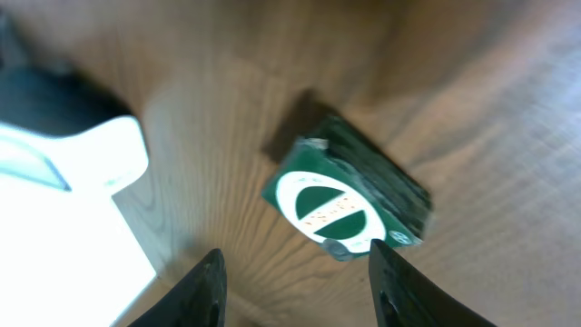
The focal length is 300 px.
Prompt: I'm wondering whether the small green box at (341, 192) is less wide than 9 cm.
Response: Yes.

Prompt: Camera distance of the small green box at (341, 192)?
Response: 0.126 m.

